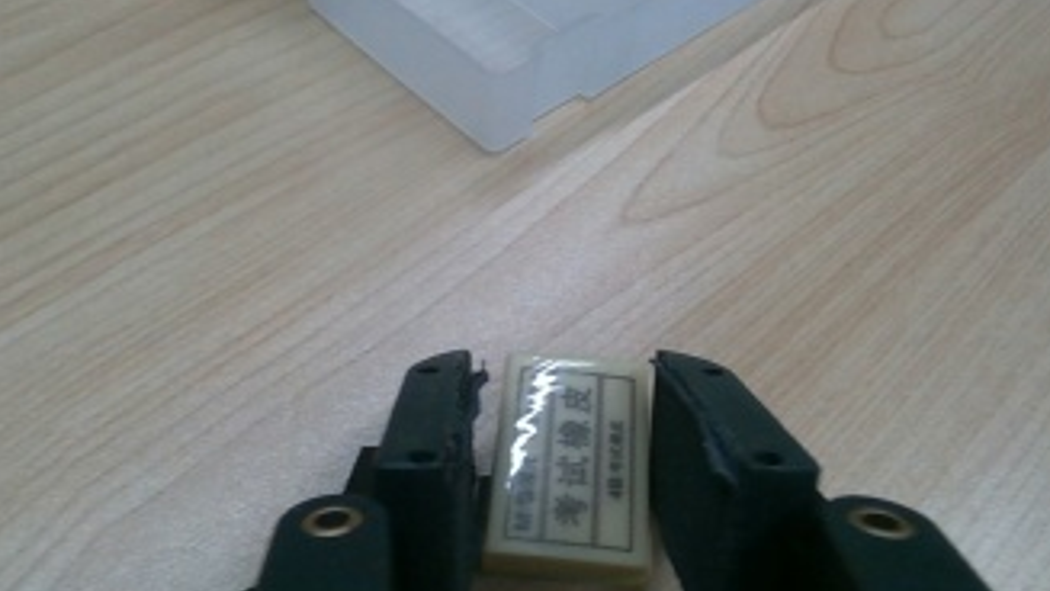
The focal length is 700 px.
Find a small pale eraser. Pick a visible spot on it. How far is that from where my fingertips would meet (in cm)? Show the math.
Where the fingertips would meet: pixel (554, 416), depth: about 11.4 cm
Small pale eraser: pixel (566, 531), depth: about 8.6 cm
Ahead = object depth - fingertip depth = 8.6 - 11.4 = -2.8 cm
Right of the fingertips: about -0.1 cm
Down from the fingertips: about 1.3 cm
Distance = sqrt(ahead^2 + right^2 + down^2) = sqrt((-2.8)^2 + (-0.1)^2 + 1.3^2) = 3.1 cm
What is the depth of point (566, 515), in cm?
8.7
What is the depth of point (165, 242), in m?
0.133
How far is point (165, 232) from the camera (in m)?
0.134
